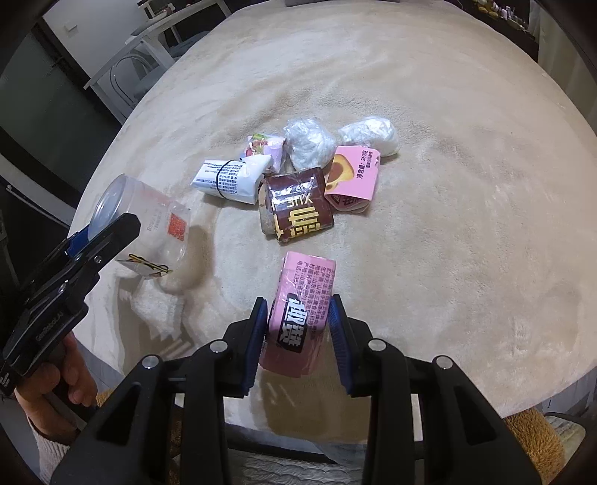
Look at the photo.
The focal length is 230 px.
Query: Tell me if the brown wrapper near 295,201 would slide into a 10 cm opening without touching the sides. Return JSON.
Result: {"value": true}
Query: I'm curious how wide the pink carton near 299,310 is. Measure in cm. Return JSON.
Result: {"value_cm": 3}
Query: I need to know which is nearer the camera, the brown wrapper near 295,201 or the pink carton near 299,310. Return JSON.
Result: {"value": "pink carton"}
